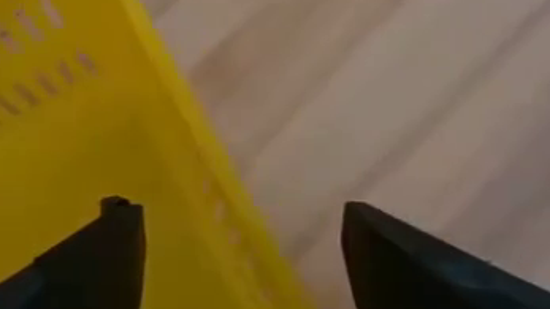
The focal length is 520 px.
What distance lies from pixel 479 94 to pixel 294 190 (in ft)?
0.224

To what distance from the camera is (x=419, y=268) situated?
81 millimetres

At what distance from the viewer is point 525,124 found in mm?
173

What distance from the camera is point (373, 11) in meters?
0.181

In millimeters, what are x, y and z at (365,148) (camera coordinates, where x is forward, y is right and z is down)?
(168, 28, -2)

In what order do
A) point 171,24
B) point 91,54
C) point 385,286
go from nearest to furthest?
point 385,286 < point 91,54 < point 171,24

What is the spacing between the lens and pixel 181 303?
0.151 metres

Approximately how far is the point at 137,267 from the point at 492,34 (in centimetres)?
14.4

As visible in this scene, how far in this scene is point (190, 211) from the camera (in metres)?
0.157

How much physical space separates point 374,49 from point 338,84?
0.70 inches

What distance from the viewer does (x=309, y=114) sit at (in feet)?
0.558

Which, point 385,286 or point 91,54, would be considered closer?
point 385,286

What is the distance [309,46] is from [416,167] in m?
0.052

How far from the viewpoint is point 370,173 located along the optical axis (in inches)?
6.53

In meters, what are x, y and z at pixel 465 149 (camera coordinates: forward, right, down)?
(0.170, 0.059, -0.002)

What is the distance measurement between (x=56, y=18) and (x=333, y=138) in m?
0.091

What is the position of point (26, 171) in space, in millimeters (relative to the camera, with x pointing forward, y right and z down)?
(157, -80, 6)

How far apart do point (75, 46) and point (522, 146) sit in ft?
0.461

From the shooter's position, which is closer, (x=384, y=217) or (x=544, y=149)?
(x=384, y=217)

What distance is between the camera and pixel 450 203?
16.5 cm

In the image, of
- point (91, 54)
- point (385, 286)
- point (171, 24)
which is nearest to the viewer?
point (385, 286)

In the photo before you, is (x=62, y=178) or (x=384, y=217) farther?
(x=62, y=178)

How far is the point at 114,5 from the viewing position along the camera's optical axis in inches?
4.87
